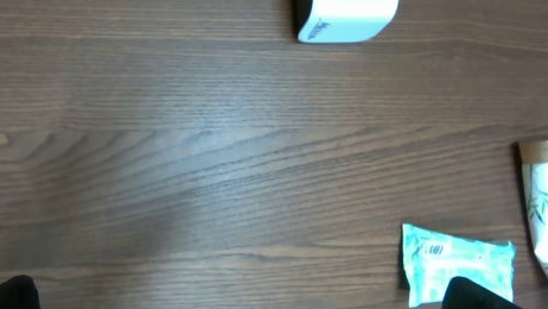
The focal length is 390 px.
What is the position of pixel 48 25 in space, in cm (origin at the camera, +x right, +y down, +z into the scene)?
(-21.2, -12.1, 34.1)

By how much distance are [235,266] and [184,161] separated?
0.386ft

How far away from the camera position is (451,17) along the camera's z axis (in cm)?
48.1

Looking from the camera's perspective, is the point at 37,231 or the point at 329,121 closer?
the point at 37,231

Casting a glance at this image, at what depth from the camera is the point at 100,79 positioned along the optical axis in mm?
353

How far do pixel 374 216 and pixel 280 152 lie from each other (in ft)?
0.420

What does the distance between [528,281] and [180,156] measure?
0.444m

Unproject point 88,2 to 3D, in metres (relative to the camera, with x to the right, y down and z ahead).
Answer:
(-0.178, -0.145, 0.354)

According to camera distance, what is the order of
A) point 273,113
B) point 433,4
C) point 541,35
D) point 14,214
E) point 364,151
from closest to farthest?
1. point 14,214
2. point 273,113
3. point 364,151
4. point 433,4
5. point 541,35

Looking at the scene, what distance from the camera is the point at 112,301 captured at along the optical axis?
0.345 m

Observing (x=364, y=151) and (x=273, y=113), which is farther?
(x=364, y=151)

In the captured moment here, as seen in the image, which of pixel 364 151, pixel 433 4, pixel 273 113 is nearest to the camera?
pixel 273 113

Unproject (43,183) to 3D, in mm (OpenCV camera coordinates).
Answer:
(-212, 27, 332)

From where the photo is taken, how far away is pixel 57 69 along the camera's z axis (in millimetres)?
342

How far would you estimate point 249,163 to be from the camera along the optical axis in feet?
1.293

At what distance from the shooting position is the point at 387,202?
440mm

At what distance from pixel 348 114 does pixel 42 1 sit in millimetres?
326

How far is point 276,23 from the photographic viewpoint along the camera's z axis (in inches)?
16.22

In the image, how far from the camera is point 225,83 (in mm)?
391

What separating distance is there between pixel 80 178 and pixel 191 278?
14.3 centimetres

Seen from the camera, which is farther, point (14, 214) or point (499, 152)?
point (499, 152)

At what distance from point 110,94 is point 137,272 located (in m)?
0.172

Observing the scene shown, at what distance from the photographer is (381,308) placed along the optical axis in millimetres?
431
